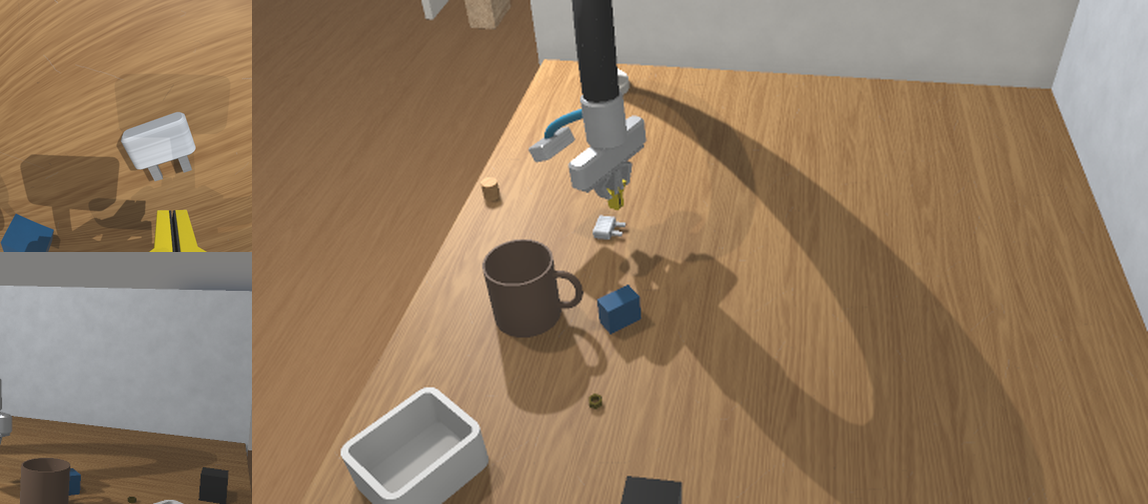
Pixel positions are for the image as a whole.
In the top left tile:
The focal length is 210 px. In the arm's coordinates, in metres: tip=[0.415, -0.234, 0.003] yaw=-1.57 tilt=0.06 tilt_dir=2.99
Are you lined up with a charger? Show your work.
Charger: at (159, 143)
Going straight down, the gripper lands at: (165, 161)
Offset right in the image ≈ -0.006 m
Offset up in the image ≈ 0.025 m
Image right, in the arm's axes = (cos(yaw), sin(yaw)) = (cos(-1.57), sin(-1.57)) = (0.001, -1.000)
Image up, in the arm's axes = (-sin(yaw), cos(yaw)) = (1.000, 0.001)
Move = offset right × image right + offset up × image up = -0.006 × (0.001, -1.000) + 0.025 × (1.000, 0.001) = (0.025, 0.006) m
Target = tip + move = (0.415, -0.234) + (0.025, 0.006) = (0.440, -0.228) m
Length of the move = √(0.025² + 0.006²) = 0.026 m
Lined up (within 0.02 m)? 0.026 ≥ 0.02, so no
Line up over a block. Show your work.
Block: at (27, 236)
Going straight down, the gripper lands at: (165, 161)
Offset right in the image ≈ -0.143 m
Offset up in the image ≈ -0.098 m
Image right, in the arm's axes = (cos(yaw), sin(yaw)) = (cos(-1.57), sin(-1.57)) = (0.001, -1.000)
Image up, in the arm's axes = (-sin(yaw), cos(yaw)) = (1.000, 0.001)
Move = offset right × image right + offset up × image up = -0.143 × (0.001, -1.000) + (-0.098) × (1.000, 0.001) = (-0.098, 0.143) m
Target = tip + move = (0.415, -0.234) + (-0.098, 0.143) = (0.317, -0.091) m
Length of the move = √((-0.098)² + 0.143²) = 0.173 m
Lined up before moving (within 0.02 m)? 0.173 ≥ 0.02, so no
